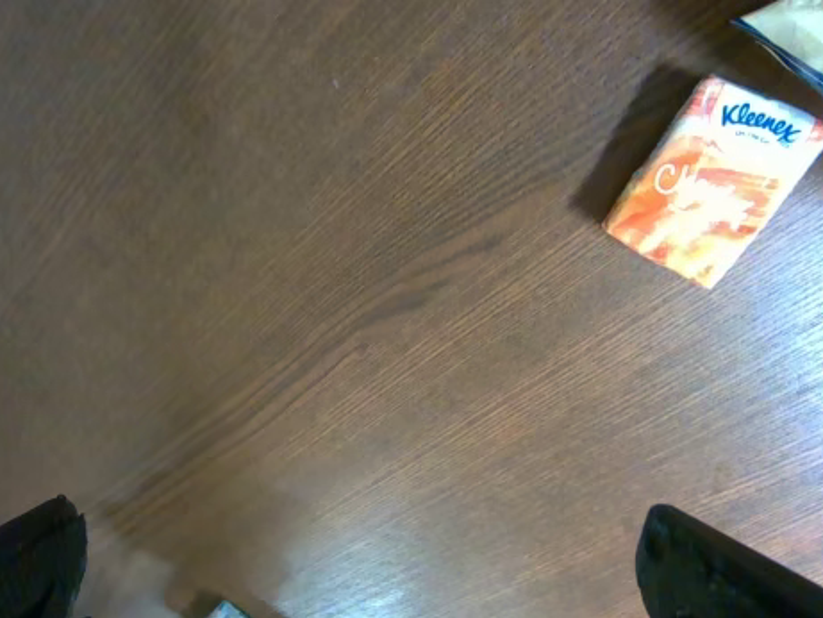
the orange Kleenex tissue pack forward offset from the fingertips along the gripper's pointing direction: 170 millimetres
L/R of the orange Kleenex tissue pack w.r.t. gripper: Right
